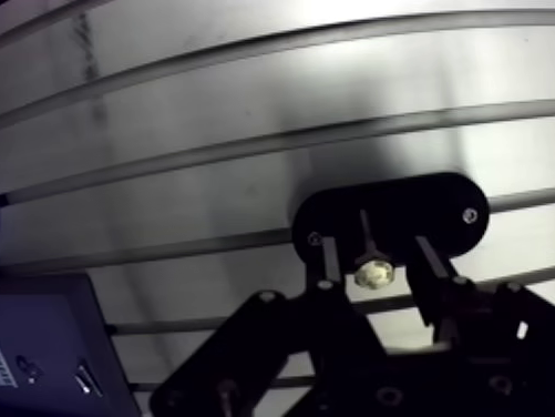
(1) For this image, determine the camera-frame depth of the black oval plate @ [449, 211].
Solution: About 20.7 cm from the camera.
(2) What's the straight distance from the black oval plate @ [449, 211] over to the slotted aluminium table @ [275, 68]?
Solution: The distance is about 11.4 cm.
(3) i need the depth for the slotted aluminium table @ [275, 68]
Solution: It's 20.2 cm away.
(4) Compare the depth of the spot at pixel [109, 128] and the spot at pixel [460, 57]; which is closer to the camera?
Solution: The spot at pixel [460, 57] is closer to the camera.
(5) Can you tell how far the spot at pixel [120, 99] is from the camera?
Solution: I'd estimate 21.5 cm.
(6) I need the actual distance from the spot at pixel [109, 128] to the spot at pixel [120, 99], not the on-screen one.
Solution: I'd say 1.7 cm.
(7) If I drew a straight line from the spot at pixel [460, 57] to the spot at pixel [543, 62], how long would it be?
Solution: approx 4.9 cm
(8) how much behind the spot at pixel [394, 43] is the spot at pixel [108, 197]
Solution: Roughly 4.1 cm.
